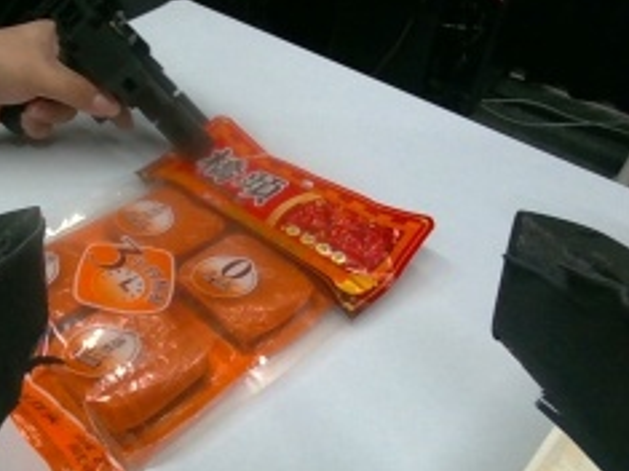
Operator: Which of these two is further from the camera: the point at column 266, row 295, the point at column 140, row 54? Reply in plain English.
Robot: That's the point at column 140, row 54.
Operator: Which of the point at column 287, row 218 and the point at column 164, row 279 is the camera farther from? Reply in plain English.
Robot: That's the point at column 287, row 218.
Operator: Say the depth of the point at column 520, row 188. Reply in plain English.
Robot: Roughly 18.4 inches.
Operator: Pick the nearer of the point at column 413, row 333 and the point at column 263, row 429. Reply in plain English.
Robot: the point at column 263, row 429
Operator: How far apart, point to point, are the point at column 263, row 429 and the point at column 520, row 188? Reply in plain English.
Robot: About 11.6 inches.
